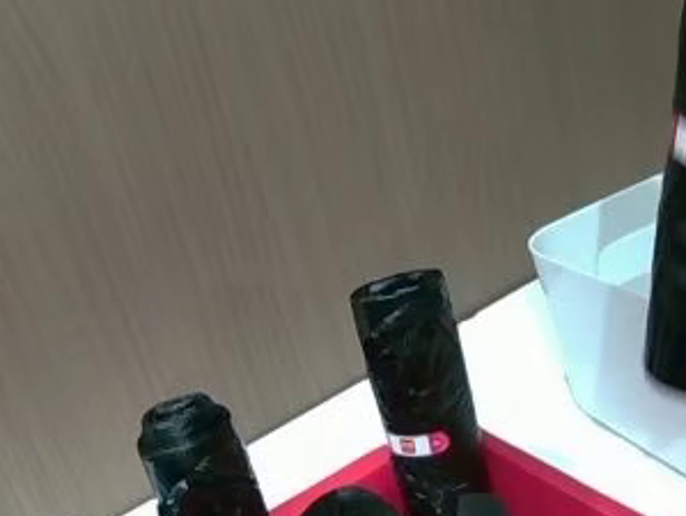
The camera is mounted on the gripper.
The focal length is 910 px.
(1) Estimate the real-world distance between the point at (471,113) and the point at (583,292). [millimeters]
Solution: Roughly 227 millimeters.
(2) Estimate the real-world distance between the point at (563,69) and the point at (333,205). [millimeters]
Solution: Roughly 232 millimeters.
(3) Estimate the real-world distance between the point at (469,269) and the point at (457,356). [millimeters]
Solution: Roughly 296 millimeters.
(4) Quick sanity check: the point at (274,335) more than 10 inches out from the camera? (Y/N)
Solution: Y.
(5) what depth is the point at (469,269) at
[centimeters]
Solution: Roughly 72.5 centimeters.
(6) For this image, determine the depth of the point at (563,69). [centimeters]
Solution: Roughly 73.8 centimeters.
